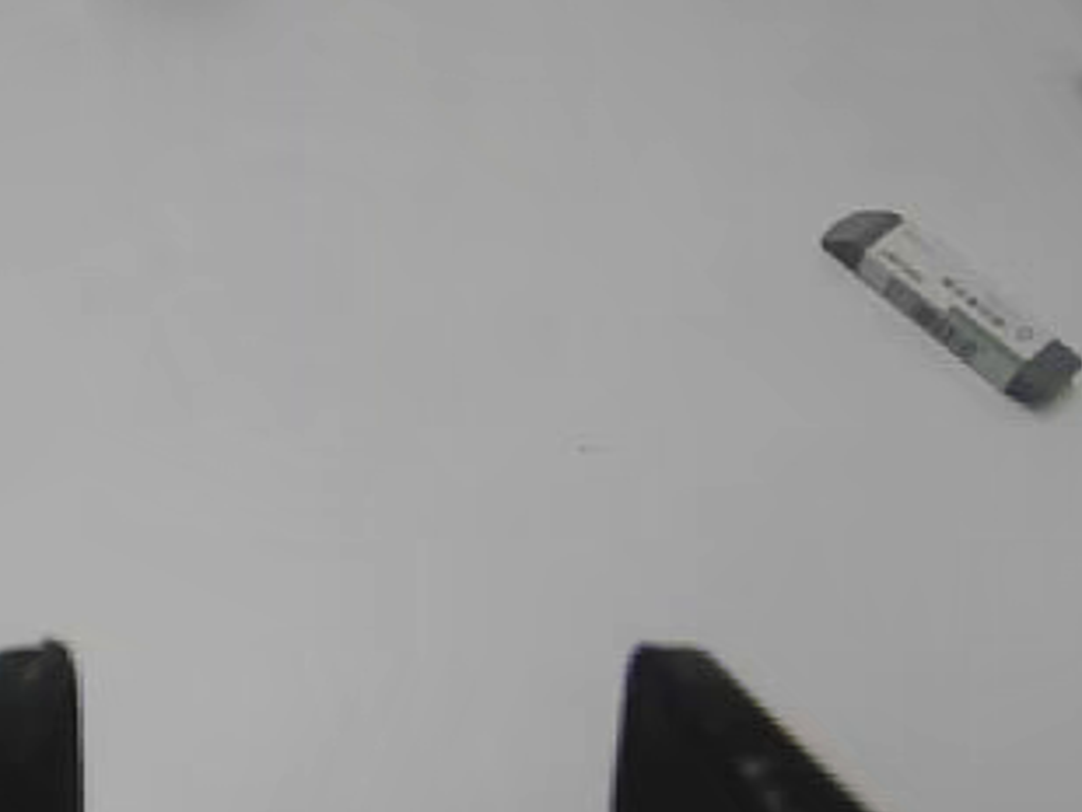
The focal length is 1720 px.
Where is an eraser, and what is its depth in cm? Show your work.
Location: (901, 264)
Opposite edges: (845, 217), (1063, 391)
Size in pixels = √((1063 - 845)² + (391 - 217)²) = 279 px
Physical size ≈ 6.5 cm
Distance = focal length · physical size / size in pixels = 1720 · 6.5 / 279 = 40.1 cm
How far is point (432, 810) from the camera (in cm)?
34.7
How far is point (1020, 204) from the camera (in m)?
0.438
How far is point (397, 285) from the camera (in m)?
0.422
